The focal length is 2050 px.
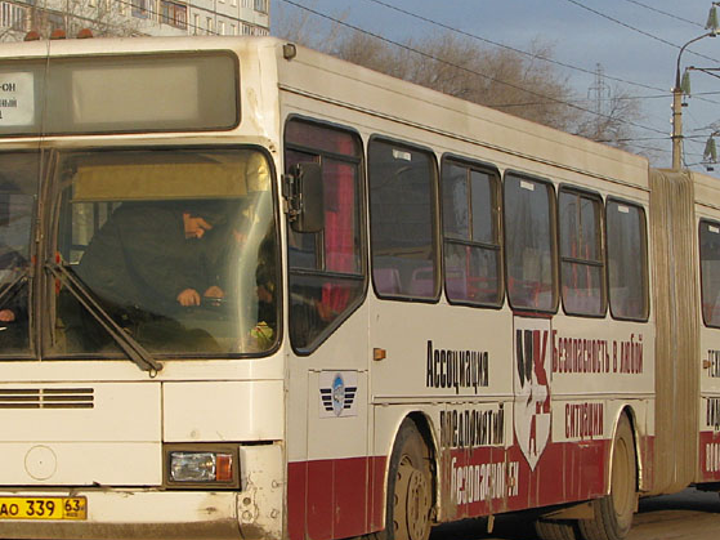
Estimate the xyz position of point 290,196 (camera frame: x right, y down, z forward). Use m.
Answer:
(-0.36, -0.38, 10.60)

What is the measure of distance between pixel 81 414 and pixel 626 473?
23.2 feet

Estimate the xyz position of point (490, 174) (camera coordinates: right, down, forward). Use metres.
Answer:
(0.88, -0.64, 13.86)

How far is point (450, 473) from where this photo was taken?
1287 centimetres

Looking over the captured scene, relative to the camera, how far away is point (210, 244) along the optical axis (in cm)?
1053

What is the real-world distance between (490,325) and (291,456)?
11.1ft

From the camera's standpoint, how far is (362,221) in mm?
11699

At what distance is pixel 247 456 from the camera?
1037 centimetres

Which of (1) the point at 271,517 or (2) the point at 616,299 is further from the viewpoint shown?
(2) the point at 616,299

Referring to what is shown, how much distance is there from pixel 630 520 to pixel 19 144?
7.60m

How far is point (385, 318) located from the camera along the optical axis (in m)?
11.9

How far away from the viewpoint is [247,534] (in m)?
10.3

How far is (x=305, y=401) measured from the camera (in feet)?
35.3

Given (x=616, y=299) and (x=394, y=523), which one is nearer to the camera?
(x=394, y=523)

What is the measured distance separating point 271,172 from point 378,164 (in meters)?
1.55

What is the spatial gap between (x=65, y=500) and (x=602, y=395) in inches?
253

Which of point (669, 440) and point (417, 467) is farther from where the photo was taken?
point (669, 440)

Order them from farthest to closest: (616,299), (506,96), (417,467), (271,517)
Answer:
1. (506,96)
2. (616,299)
3. (417,467)
4. (271,517)

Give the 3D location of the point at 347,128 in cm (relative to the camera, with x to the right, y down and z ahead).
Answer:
(-7, -80, 1160)

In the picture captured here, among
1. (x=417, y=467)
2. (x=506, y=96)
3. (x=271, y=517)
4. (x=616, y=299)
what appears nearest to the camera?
(x=271, y=517)

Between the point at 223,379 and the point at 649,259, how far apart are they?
306 inches

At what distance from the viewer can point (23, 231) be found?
10756mm

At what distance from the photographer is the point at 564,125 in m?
72.6
